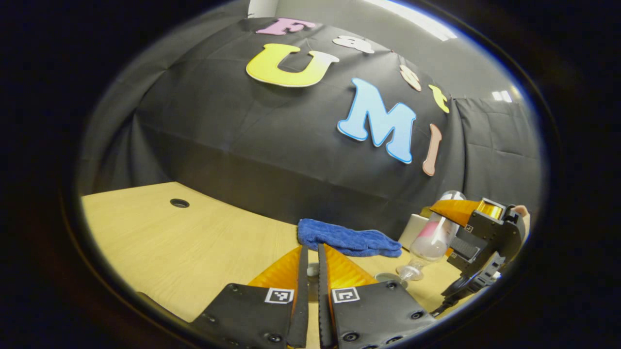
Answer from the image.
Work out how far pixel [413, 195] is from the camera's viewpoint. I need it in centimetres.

It's about 60.8 cm away.

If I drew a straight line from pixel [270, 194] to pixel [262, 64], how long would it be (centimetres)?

I get 56.9 cm.

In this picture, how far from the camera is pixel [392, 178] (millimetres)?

That's 575 mm.

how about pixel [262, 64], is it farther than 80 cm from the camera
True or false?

False.

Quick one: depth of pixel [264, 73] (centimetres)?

42.6 cm from the camera.

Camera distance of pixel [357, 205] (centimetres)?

Somewhere near 55.3 cm.

